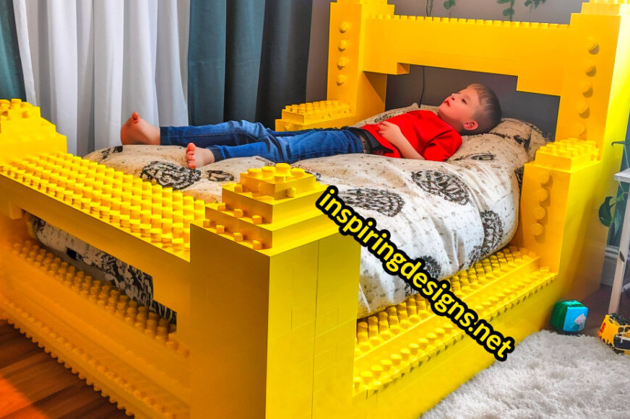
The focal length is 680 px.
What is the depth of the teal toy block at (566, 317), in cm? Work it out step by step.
Endpoints: (550, 317), (587, 317)
Real span ≈ 11.2 cm
Span in the image = 587 - 550 = 37 px
Distance = focal length · real span / span in the image = 680 · 11.2 / 37 = 205.8 cm
